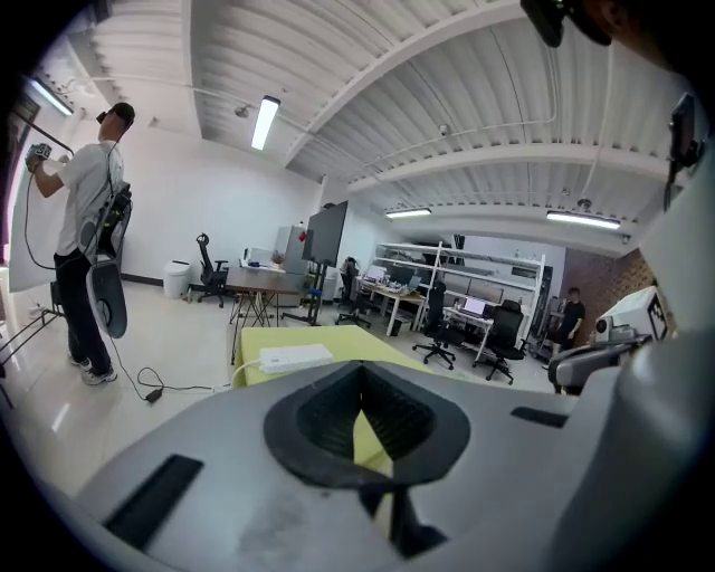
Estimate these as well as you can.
range the surface at (372, 225) to the surface at (270, 314)	337 cm
power strip pixel	(294, 358)
